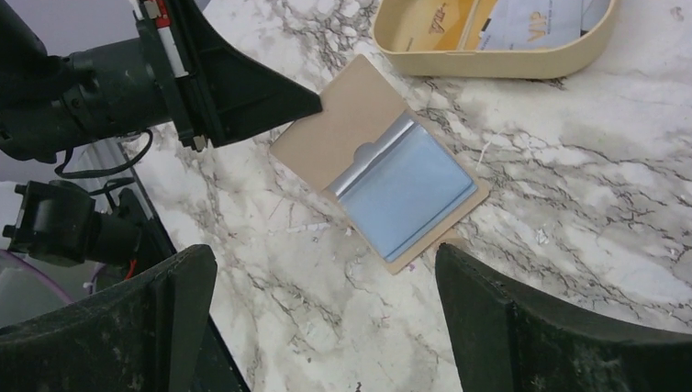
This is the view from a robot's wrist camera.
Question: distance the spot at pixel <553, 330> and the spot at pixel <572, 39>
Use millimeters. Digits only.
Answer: 302

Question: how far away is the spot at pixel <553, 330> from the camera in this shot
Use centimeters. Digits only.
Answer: 6.9

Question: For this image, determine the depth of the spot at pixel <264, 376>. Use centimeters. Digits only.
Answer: 36.9

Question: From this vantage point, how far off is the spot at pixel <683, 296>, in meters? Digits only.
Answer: 0.235

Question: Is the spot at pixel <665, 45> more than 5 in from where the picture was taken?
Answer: yes

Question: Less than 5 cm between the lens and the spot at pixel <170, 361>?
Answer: no

